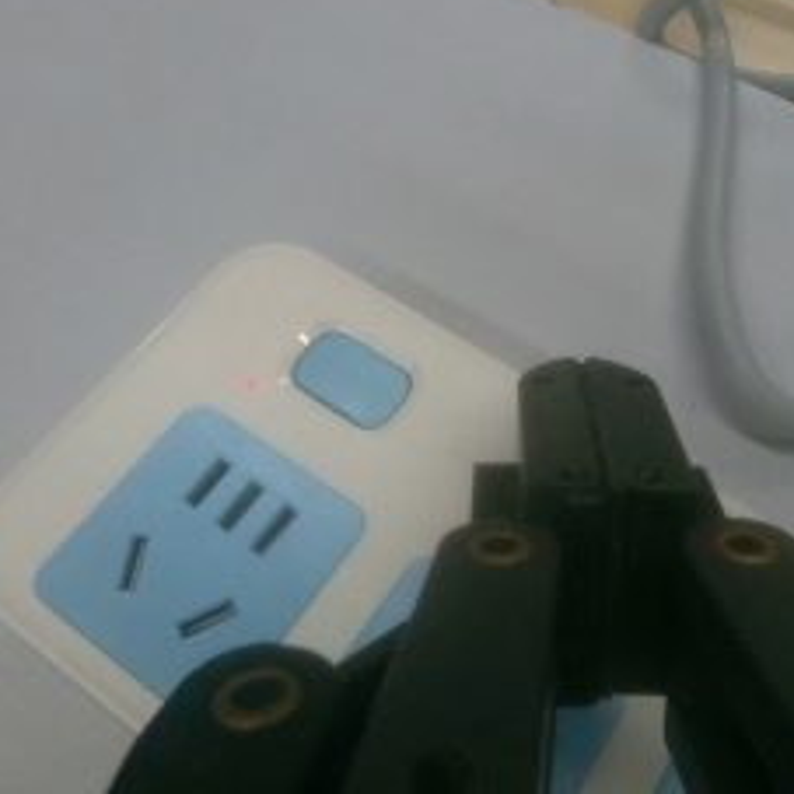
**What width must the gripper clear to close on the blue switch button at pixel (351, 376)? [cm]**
~1.2 cm

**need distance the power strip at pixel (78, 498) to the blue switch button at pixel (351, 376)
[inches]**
~1.7 in

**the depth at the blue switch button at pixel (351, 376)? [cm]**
~11.9 cm

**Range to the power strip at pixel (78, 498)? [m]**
~0.109 m

